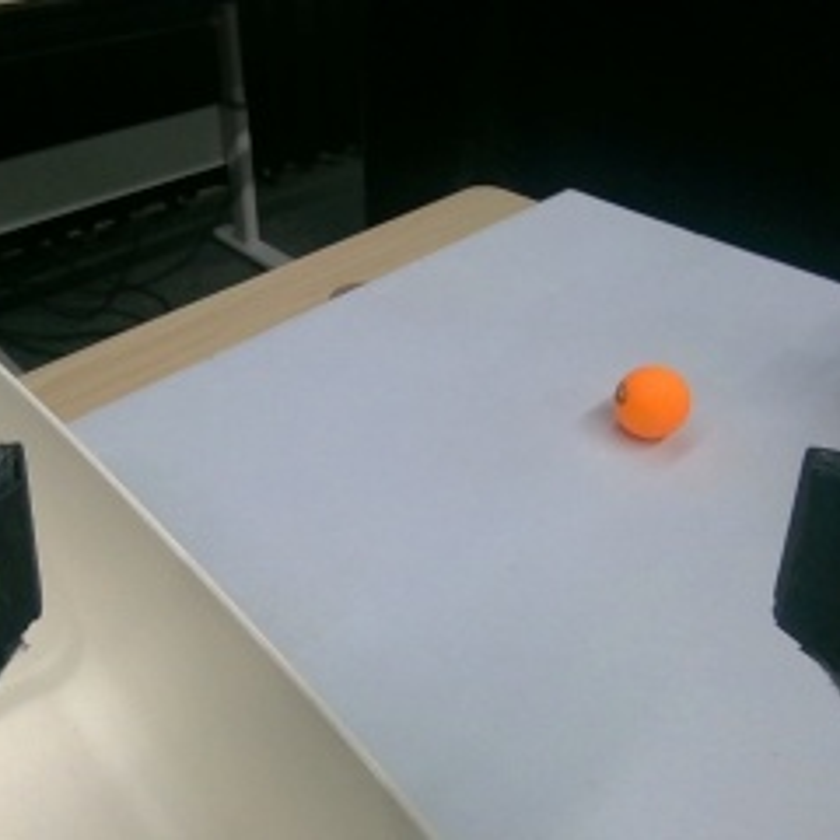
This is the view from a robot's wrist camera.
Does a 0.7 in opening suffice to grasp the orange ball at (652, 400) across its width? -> no
